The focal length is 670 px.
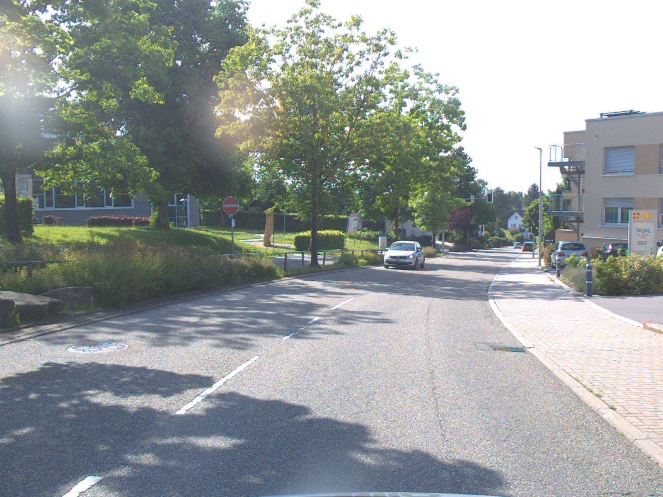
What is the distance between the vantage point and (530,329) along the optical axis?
39.3ft

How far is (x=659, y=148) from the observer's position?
3734cm

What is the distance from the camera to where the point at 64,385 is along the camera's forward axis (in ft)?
23.1

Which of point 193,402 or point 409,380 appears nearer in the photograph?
point 193,402

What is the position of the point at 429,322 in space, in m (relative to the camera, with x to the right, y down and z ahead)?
(1.89, 1.36, 12.90)

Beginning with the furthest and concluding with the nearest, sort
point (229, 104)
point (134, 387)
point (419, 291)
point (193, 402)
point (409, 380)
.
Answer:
point (229, 104) → point (419, 291) → point (409, 380) → point (134, 387) → point (193, 402)

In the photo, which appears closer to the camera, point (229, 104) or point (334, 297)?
point (334, 297)

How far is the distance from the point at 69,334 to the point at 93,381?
3.48m

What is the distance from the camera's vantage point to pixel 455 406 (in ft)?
20.9

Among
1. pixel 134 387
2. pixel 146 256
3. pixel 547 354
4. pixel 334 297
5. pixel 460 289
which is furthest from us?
pixel 460 289

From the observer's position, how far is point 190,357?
344 inches

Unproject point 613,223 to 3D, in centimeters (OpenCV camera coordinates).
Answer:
(1716, -142, 4014)

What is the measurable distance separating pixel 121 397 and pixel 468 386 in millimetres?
3586

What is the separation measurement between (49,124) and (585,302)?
67.4 feet

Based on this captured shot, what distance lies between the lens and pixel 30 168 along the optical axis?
2951 cm

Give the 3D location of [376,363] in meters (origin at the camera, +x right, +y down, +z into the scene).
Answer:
(0.57, 1.39, 8.49)

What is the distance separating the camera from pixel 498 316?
14.3m

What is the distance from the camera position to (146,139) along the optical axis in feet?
124

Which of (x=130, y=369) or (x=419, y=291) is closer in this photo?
(x=130, y=369)

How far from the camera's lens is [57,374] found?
7527 mm

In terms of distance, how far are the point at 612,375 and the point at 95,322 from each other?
8.46 meters

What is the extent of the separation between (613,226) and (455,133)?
502 inches

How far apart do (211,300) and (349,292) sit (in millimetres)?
4699
